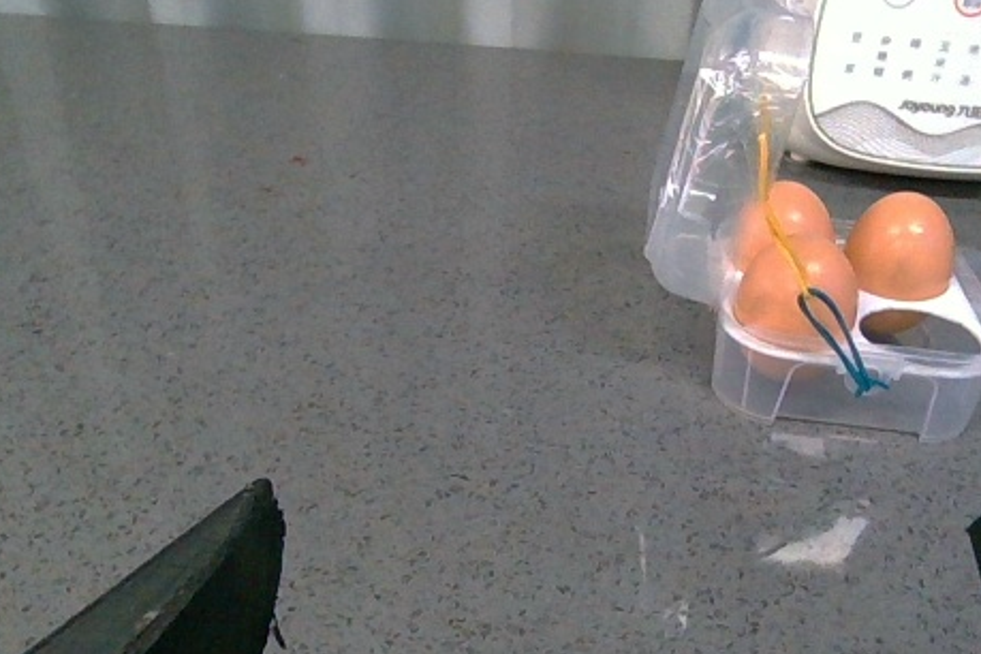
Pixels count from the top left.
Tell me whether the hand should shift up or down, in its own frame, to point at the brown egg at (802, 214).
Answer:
down
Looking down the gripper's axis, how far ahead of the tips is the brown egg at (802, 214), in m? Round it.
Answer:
0.23m
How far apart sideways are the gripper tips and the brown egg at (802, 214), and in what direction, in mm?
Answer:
right by 88mm
